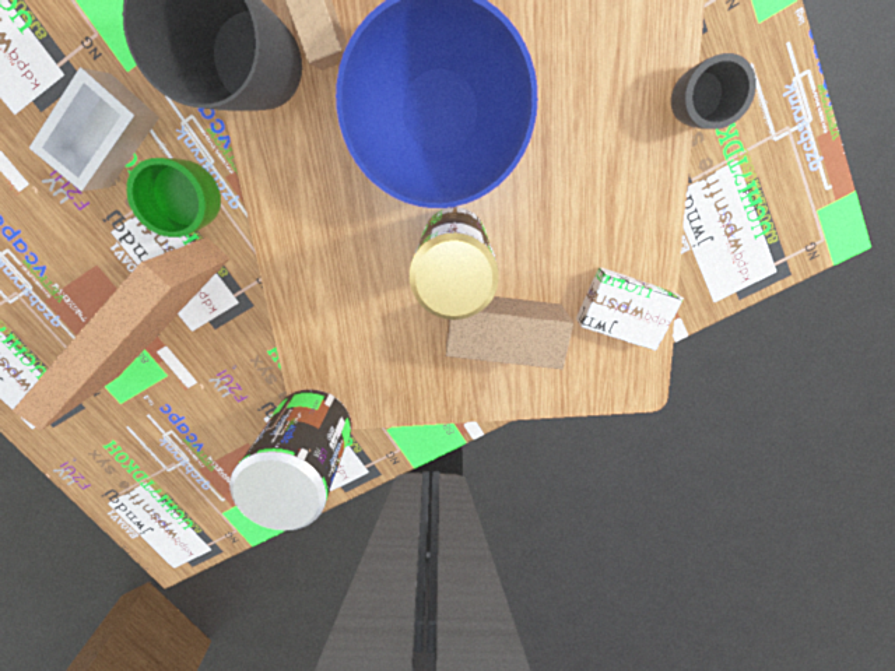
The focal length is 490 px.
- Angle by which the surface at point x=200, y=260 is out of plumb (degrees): 0
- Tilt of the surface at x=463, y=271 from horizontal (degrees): 0
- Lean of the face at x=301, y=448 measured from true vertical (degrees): 0
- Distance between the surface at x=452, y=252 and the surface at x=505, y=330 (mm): 122
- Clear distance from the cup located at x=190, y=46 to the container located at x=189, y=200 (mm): 55
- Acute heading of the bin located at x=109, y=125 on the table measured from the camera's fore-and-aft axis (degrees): 43
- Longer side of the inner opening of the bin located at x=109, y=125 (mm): 61
